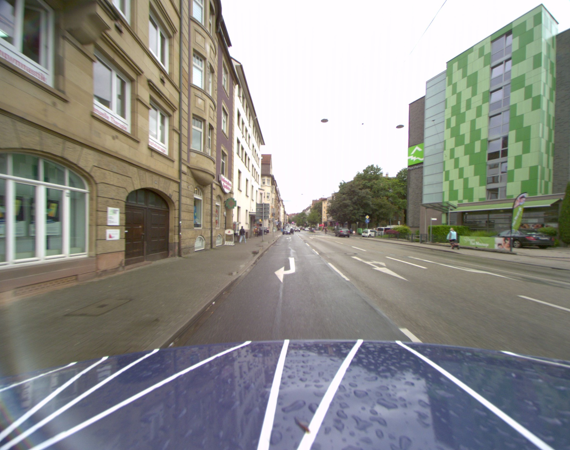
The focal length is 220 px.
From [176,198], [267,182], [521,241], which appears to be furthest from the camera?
[267,182]

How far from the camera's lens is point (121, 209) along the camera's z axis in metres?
6.66

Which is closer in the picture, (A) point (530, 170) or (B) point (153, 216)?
(B) point (153, 216)

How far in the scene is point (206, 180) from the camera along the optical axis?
470 inches

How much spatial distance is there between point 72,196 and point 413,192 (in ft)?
124

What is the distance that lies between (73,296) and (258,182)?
1249 inches

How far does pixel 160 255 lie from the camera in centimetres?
914

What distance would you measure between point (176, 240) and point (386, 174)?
78.9 metres

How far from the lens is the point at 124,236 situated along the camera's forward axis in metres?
7.16

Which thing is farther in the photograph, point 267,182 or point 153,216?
point 267,182

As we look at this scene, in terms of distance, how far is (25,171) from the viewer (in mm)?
4832

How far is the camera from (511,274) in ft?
24.6

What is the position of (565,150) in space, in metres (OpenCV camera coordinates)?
(27.39, -7.20, 21.13)

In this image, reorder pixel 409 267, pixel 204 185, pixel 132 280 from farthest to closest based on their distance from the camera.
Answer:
pixel 204 185 → pixel 409 267 → pixel 132 280

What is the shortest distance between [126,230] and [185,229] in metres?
3.34

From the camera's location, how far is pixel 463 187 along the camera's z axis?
2565 cm

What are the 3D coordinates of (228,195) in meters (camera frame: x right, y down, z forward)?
(-4.61, -2.40, 17.86)

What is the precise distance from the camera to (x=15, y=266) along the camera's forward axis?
14.3 ft

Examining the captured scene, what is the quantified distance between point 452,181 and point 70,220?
111 ft

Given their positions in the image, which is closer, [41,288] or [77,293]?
[41,288]

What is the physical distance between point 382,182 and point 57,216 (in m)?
65.1

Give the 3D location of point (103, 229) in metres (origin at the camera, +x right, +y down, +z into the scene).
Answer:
(-4.96, 0.13, 6.00)

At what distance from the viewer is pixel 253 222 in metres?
29.7
